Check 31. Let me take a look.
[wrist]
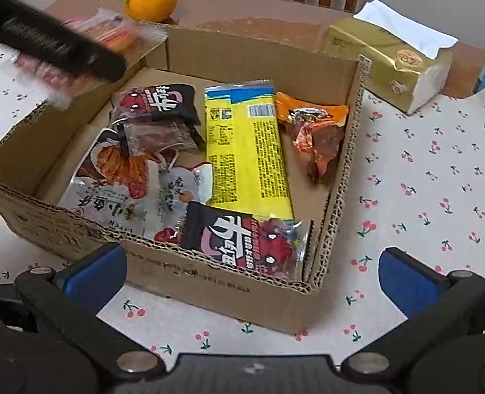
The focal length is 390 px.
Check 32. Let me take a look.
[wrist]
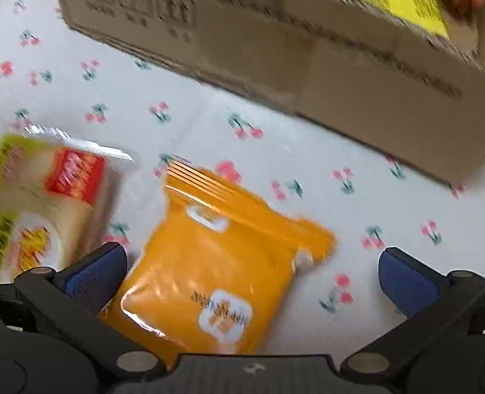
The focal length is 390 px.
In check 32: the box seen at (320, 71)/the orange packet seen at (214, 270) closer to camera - the orange packet
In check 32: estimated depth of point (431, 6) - 21 centimetres
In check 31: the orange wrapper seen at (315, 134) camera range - 33 centimetres
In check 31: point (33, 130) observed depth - 29 centimetres
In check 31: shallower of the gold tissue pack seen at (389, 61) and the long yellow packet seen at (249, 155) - the long yellow packet
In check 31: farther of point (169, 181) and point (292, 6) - point (292, 6)
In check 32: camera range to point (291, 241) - 15 centimetres
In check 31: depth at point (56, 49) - 14 centimetres
